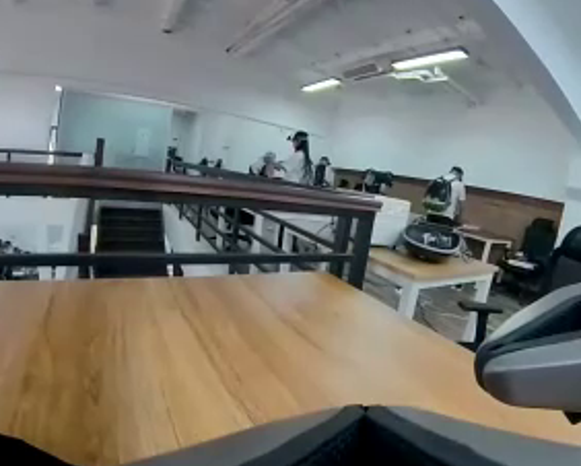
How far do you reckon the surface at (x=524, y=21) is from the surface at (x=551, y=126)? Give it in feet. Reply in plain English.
approx 9.1 feet

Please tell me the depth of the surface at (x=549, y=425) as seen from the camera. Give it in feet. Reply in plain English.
1.0 feet or so.

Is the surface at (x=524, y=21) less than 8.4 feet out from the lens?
yes

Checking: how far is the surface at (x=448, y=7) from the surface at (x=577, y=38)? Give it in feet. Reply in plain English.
Close to 5.3 feet.

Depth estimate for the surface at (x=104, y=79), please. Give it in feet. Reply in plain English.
16.1 feet, roughly.

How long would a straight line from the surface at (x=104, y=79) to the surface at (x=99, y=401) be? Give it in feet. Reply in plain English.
I get 20.2 feet.

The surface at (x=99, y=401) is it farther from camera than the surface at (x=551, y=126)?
no

